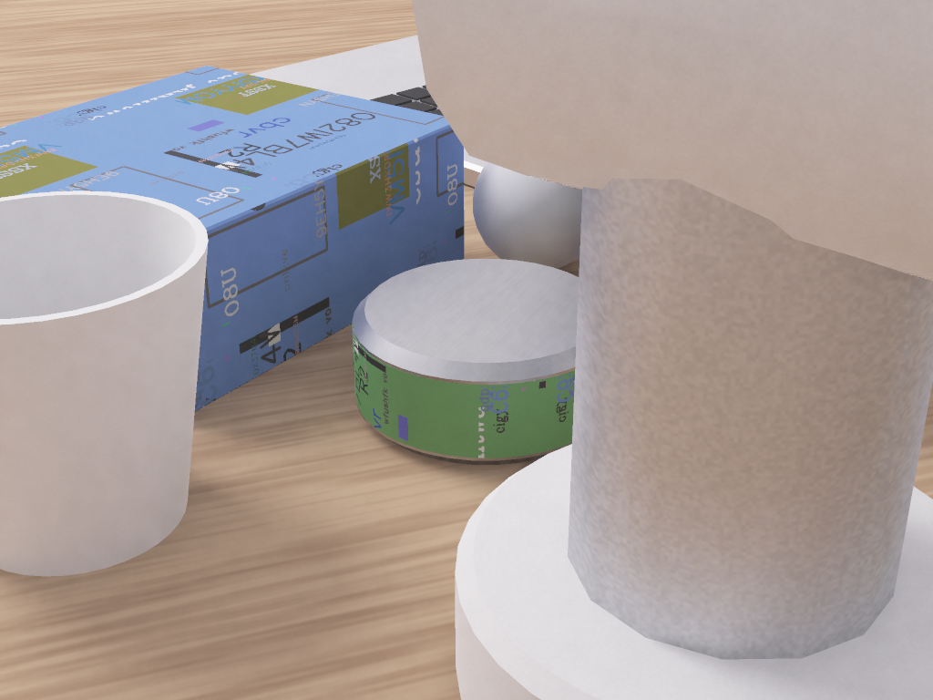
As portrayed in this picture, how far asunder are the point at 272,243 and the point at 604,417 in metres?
0.20

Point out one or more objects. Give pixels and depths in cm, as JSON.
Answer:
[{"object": "box", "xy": [262, 198], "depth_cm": 43.3}]

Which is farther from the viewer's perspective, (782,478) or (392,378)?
(392,378)

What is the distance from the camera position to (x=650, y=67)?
213mm

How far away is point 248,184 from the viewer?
17.52 inches

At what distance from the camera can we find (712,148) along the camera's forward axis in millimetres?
214

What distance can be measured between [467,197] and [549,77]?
0.38 metres

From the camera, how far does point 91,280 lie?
1.262 feet

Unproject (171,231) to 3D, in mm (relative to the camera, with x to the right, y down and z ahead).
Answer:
(-82, -33, 368)

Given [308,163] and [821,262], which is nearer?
[821,262]

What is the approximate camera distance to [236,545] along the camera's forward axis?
14.28 inches

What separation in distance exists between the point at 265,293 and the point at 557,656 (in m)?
0.21

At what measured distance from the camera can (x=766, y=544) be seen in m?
0.26

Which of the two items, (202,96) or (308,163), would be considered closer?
(308,163)

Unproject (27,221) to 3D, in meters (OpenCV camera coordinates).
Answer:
(-0.126, -0.037, 0.377)

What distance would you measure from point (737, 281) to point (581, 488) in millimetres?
70

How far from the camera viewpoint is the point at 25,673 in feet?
1.04

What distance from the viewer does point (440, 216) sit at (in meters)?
0.51
